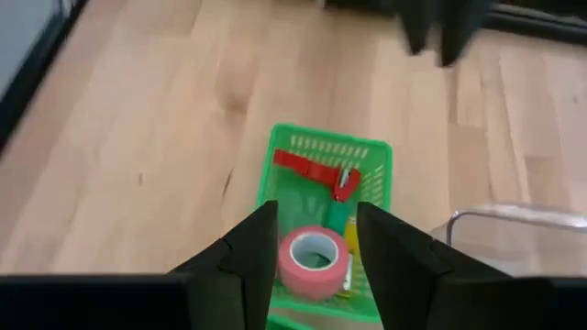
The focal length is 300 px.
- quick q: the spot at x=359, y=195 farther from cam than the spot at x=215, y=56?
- No
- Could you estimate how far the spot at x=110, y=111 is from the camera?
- 32.5 cm
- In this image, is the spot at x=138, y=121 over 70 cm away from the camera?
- No
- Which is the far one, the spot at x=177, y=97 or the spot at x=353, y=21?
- The spot at x=353, y=21
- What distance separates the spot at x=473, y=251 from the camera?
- 30.1 cm
